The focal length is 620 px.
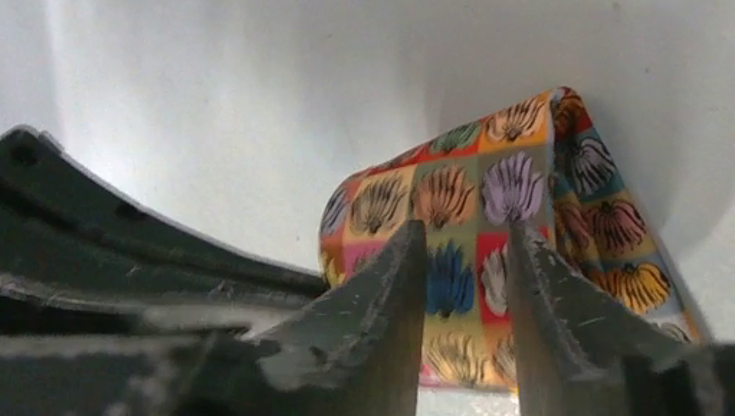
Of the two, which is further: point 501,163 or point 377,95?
point 377,95

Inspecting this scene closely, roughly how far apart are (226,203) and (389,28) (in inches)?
5.70

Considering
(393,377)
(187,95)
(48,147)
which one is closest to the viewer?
(393,377)

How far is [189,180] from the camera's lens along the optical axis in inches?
13.16

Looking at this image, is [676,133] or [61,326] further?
[61,326]

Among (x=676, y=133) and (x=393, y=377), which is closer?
(x=393, y=377)

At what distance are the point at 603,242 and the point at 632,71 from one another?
54 millimetres

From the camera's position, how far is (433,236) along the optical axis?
6.19 inches

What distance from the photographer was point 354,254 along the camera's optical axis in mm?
179

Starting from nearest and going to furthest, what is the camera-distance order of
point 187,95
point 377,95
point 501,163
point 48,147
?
1. point 501,163
2. point 48,147
3. point 377,95
4. point 187,95

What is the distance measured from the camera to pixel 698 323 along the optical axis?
18.2 centimetres

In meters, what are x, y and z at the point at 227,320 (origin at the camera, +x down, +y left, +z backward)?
(0.031, 0.038, -0.187)

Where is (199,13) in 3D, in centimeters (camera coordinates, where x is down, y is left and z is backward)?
(-8.4, 7.1, -27.5)

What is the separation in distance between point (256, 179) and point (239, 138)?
2.0cm

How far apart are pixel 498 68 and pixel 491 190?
5.9cm

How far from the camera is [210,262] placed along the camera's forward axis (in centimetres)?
19.2

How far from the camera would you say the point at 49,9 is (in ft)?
1.163

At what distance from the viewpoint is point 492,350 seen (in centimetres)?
14.7

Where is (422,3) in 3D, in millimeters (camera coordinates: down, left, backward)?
(-67, -18, -200)

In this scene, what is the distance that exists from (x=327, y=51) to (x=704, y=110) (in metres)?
0.137

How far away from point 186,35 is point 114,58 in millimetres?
65

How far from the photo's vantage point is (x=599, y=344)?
0.074 metres

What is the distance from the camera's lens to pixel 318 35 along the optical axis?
0.773 feet
